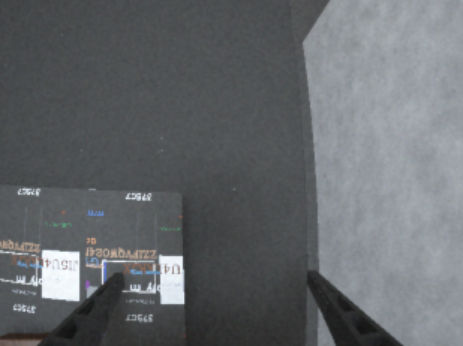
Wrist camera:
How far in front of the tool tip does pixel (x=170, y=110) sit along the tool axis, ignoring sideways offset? 8.3 cm.
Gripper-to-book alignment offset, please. Left: 4.1 cm / down: 3.6 cm.
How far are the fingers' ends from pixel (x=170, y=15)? 21.8 cm.
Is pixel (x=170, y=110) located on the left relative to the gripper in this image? Yes.
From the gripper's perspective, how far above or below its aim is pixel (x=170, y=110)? Up: 8.7 cm.
